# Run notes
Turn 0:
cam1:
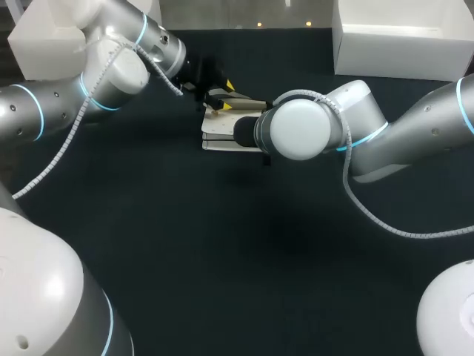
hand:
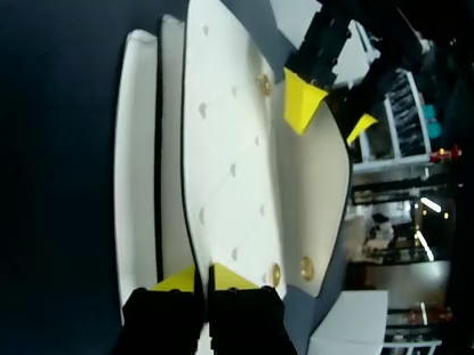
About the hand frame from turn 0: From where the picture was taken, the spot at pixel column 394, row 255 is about 3.58 m away.
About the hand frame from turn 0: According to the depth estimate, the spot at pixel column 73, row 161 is 0.10 m from the camera.
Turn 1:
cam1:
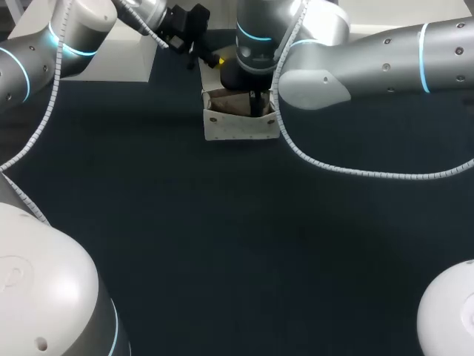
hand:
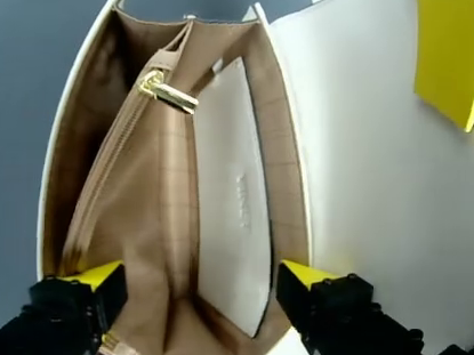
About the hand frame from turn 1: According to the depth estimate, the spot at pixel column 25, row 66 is 0.13 m from the camera.
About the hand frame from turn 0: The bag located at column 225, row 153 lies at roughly 0.13 m from the camera.
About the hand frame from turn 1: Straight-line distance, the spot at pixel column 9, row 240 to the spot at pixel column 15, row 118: 0.10 m.
